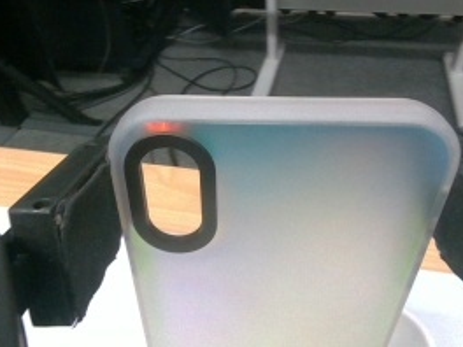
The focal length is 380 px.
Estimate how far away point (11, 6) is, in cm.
123.0
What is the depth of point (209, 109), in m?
0.070
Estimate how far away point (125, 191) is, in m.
0.076
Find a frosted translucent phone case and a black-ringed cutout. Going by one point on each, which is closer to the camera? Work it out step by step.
Frosted translucent phone case: pixel (302, 216), depth ≈ 7.8 cm
Black-ringed cutout: pixel (170, 197), depth ≈ 40.1 cm
Depths: 7.8 < 40.1
Closer: frosted translucent phone case
